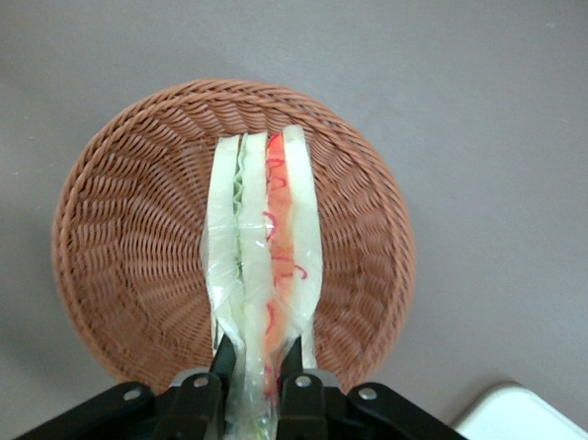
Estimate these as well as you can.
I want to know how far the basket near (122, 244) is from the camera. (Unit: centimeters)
35.0
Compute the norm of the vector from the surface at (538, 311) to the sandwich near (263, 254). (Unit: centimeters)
34.0
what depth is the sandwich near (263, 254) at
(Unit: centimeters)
14.5
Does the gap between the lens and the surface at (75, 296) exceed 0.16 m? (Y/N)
Y.
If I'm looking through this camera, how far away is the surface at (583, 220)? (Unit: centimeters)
35.0
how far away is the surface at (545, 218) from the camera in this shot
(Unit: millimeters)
350
